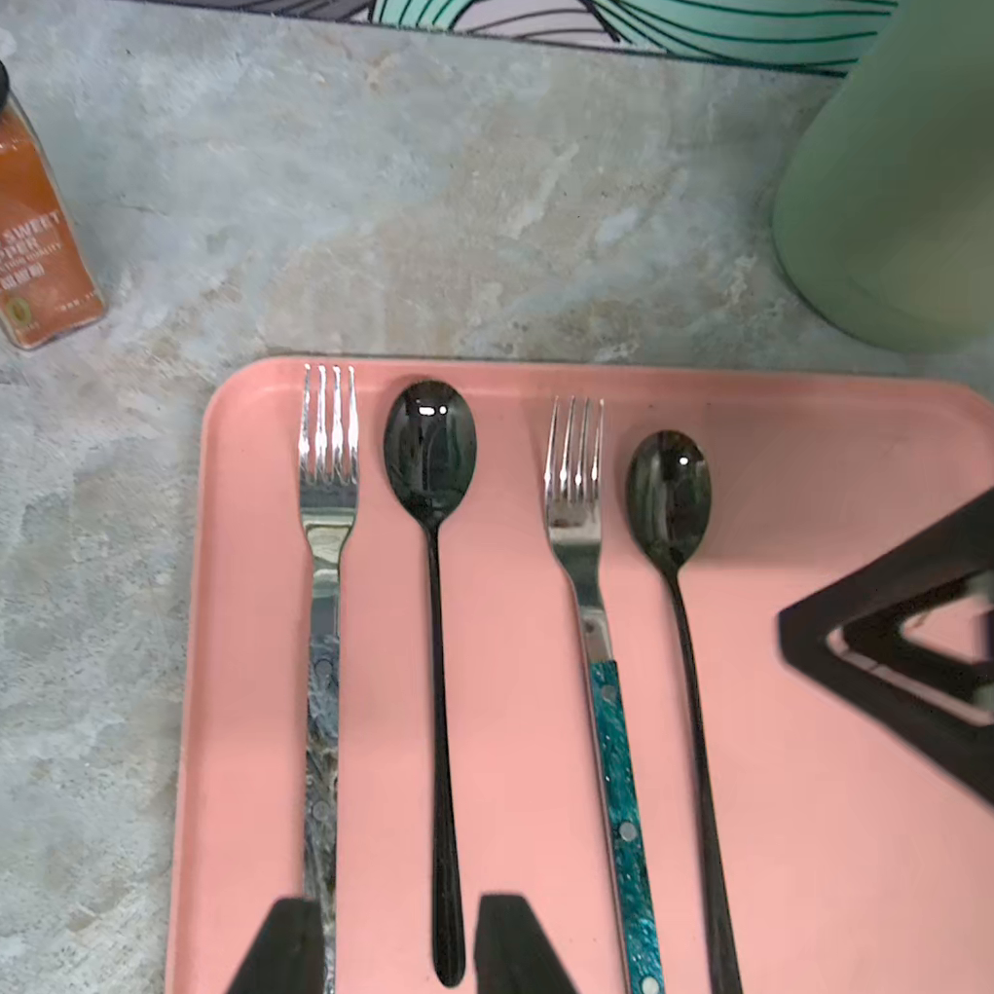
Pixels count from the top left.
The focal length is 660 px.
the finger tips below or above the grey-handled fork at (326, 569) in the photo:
Below
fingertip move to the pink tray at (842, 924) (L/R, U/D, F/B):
161 mm to the right, 134 mm down, 93 mm forward
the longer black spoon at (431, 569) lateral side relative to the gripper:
Right
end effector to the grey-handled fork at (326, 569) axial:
166 mm
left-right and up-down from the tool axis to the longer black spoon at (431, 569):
12 mm to the right, 38 mm down
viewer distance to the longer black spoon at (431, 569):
265 mm
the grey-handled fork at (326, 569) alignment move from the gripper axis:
30 mm to the left, 35 mm down
